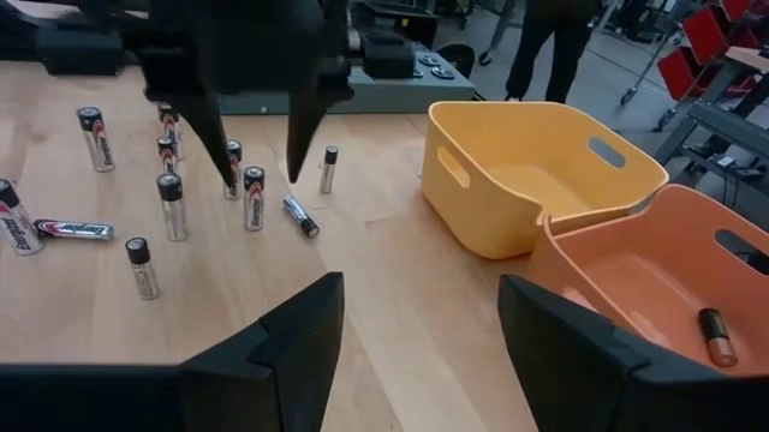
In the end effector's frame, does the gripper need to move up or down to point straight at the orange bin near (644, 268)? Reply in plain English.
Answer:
For pointing at the orange bin near (644, 268), the required vertical shift in gripper coordinates is down.
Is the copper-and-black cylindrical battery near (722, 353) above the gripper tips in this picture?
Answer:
No.
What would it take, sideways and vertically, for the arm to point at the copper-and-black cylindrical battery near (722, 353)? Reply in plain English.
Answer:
Translate 0.235 m to the right and 0.137 m down.
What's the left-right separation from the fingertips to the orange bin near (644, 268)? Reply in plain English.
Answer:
Probably 0.225 m to the right.
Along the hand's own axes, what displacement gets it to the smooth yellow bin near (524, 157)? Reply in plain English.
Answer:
The hand-frame displacement from the fingertips to the smooth yellow bin near (524, 157) is 0.145 m to the right, 0.036 m down and 0.342 m forward.
